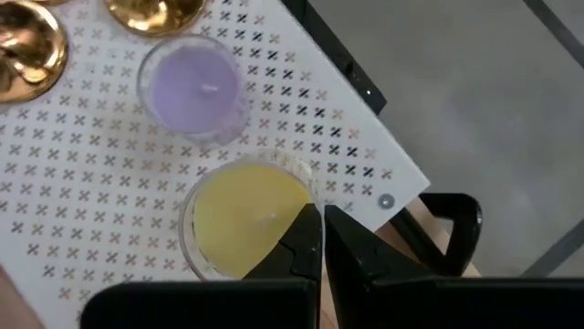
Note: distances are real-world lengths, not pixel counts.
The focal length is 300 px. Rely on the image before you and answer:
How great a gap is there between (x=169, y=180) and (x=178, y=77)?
0.207ft

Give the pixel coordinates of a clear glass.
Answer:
(246, 215)

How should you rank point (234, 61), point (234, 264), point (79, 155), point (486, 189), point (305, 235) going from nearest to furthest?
point (305, 235) → point (234, 264) → point (234, 61) → point (79, 155) → point (486, 189)

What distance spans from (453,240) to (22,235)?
358 mm

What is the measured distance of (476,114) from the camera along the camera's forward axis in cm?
122.5

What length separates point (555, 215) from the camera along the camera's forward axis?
119.6 cm

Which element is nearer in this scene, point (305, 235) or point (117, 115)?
point (305, 235)

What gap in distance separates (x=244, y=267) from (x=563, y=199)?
1572mm

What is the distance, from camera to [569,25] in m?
1.31

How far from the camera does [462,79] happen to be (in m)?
1.24

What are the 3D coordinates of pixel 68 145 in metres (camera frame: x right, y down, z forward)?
(-0.139, -0.012, 0.178)

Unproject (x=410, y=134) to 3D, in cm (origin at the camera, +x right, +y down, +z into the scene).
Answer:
(46.4, -12.7, 119.8)

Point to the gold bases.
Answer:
(26, 50)

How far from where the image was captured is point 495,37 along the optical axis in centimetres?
127.1

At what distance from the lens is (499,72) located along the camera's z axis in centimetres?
125.3

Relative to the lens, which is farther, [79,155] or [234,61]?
[79,155]

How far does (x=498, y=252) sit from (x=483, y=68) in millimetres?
764

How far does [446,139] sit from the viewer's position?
1206mm

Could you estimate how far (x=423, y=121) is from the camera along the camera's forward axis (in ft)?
3.96
